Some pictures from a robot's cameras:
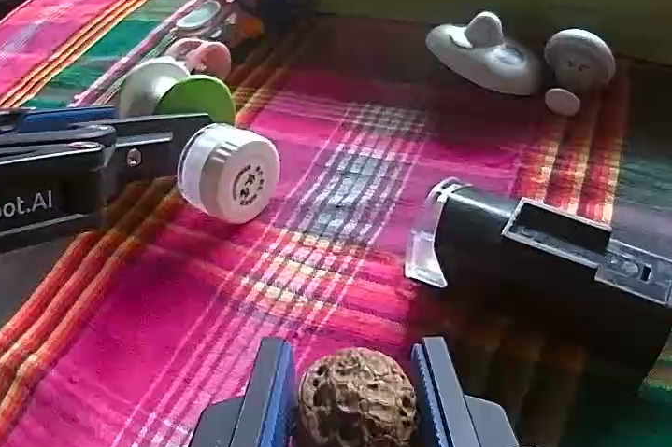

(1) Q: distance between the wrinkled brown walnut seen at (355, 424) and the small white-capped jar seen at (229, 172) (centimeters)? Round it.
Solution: 9 cm
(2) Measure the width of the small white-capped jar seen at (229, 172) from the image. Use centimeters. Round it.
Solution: 3 cm
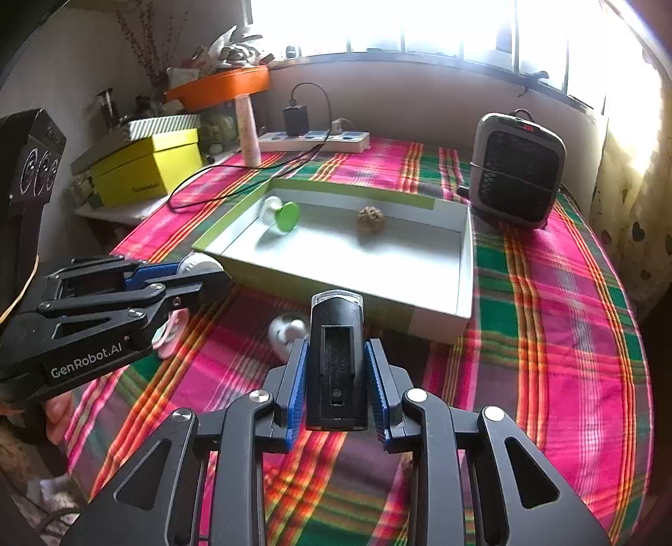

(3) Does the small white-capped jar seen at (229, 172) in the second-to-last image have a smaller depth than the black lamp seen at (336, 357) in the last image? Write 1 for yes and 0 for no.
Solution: 0
